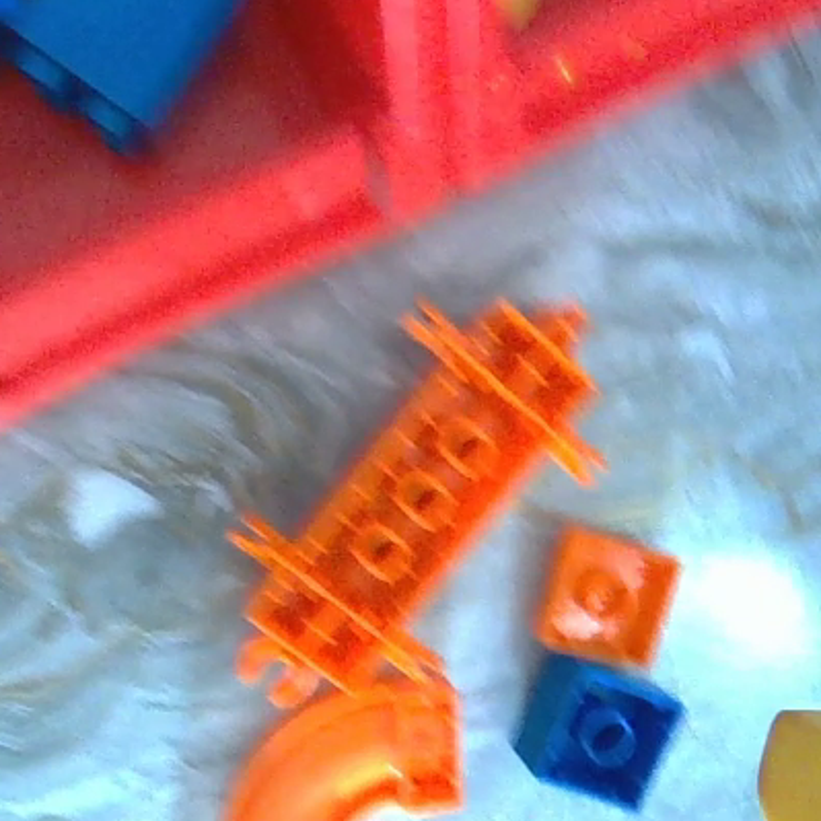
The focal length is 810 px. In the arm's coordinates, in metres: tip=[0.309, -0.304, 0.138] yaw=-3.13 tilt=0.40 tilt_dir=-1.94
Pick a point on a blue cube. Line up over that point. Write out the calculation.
Blue cube: at (597, 729)
Where the gripper would land: (287, 579)
Gap right in the picture ≈ 0.080 m
Gap up in the picture ≈ -0.043 m
Picture right, in the arm's axes = (cos(yaw), sin(yaw)) = (cos(-3.13), sin(-3.13)) = (-1.000, -0.012)
Picture up, in the arm's axes = (-sin(yaw), cos(yaw)) = (0.012, -1.000)
Move = gap right × picture right + gap up × picture up = 0.080 × (-1.000, -0.012) + (-0.043) × (0.012, -1.000) = (-0.081, 0.042) m
New position = tip + move = (0.309, -0.304) + (-0.081, 0.042) = (0.228, -0.262) m
Distance to move = √((-0.081)² + 0.042²) = 0.091 m
Lined up before the move (within 0.02 m)? 0.091 ≥ 0.02, so no
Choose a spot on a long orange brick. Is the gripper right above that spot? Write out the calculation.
Long orange brick: at (414, 503)
Where the gripper would land: (287, 579)
Gap right in the picture ≈ 0.031 m
Gap up in the picture ≈ 0.017 m
Picture right, in the arm's axes = (cos(yaw), sin(yaw)) = (cos(-3.13), sin(-3.13)) = (-1.000, -0.012)
Picture up, in the arm's axes = (-sin(yaw), cos(yaw)) = (0.012, -1.000)
Move = gap right × picture right + gap up × picture up = 0.031 × (-1.000, -0.012) + 0.017 × (0.012, -1.000) = (-0.031, -0.017) m
New position = tip + move = (0.309, -0.304) + (-0.031, -0.017) = (0.278, -0.321) m
Distance to move = √((-0.031)² + (-0.017)²) = 0.035 m
Lined up (within 0.02 m)? 0.035 ≥ 0.02, so no
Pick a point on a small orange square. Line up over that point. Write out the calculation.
Small orange square: at (608, 593)
Where the gripper would land: (287, 579)
Gap right in the picture ≈ 0.086 m
Gap up in the picture ≈ -0.010 m
Picture right, in the arm's axes = (cos(yaw), sin(yaw)) = (cos(-3.13), sin(-3.13)) = (-1.000, -0.012)
Picture up, in the arm's axes = (-sin(yaw), cos(yaw)) = (0.012, -1.000)
Move = gap right × picture right + gap up × picture up = 0.086 × (-1.000, -0.012) + (-0.010) × (0.012, -1.000) = (-0.086, 0.009) m
New position = tip + move = (0.309, -0.304) + (-0.086, 0.009) = (0.223, -0.295) m
Distance to move = √((-0.086)² + 0.009²) = 0.086 m
Lined up before the move (within 0.02 m)? 0.086 ≥ 0.02, so no
